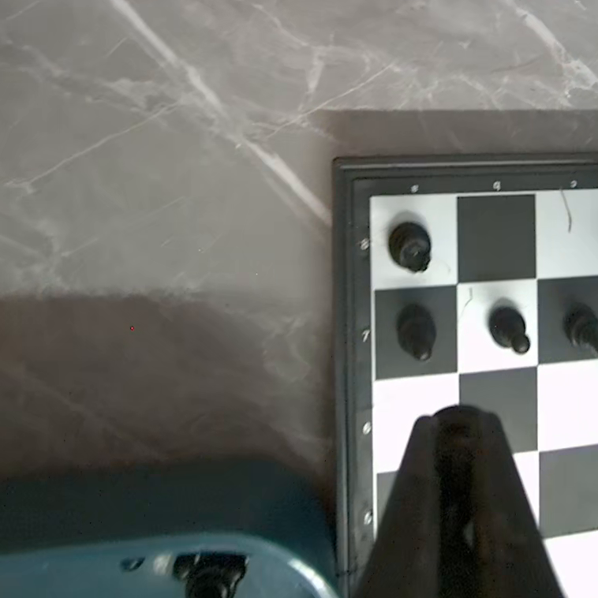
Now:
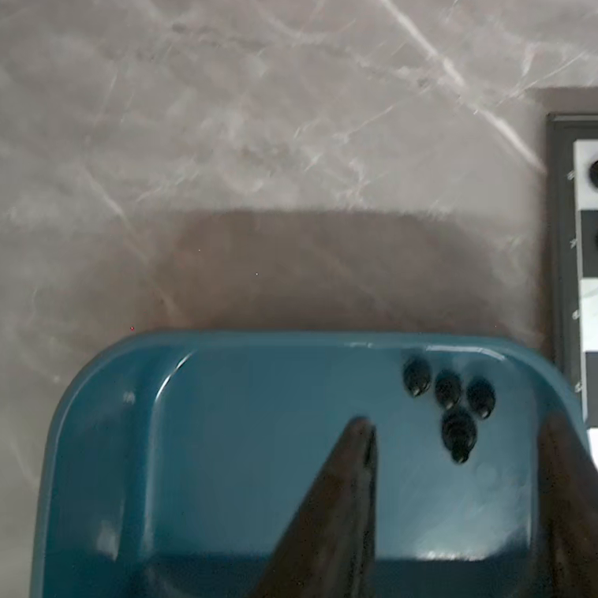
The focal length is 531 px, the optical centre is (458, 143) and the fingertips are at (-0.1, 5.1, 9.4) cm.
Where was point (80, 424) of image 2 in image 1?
out of view
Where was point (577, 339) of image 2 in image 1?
[367, 459]
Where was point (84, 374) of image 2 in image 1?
out of view
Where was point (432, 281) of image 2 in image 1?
[174, 385]
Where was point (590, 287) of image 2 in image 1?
[386, 390]
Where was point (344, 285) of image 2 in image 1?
[34, 402]
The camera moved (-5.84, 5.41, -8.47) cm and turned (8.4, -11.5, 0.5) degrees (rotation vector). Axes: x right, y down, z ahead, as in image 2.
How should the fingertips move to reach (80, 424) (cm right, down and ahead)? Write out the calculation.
In image 1: out of view, so can't triangulate
Depth: about 24.7 cm
Right of the camera: about -17.6 cm
Down from the camera: about 12.3 cm
From the fingertips = (right, down, depth) - fingertips = (-17.6, 12.3, 24.7) - (-0.1, 5.1, 9.4) = (-17.5, 7.2, 15.3) cm
Is that point where the fingertips would close? no
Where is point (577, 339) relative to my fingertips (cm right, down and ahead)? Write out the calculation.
In image 1: (367, 459)
Lens distortion: small
Without the rotation = (367, 459) rotated by (-8.4, 11.5, -0.5) degrees = (474, 570)
Parallax in y = 570 - 339 = 231 px
Pixels from centre = 570 - 143 = 427 px
Depth = (focal length * move down - pixels from centre * move ahead) / parallax = (531 * 5.41 - 427 * (-8.47)) / 231 = (2872.71 - (-3616.69)) / 231 = 6489.4 / 231 = 28.1 cm
Right of the camera: about 6.3 cm
Down from the camera: about 9.7 cm
From the fingertips = (right, down, depth) - fingertips = (6.3, 9.7, 28.1) - (-0.1, 5.1, 9.4) = (6.4, 4.6, 18.7) cm
Is that point where the fingertips would close? no
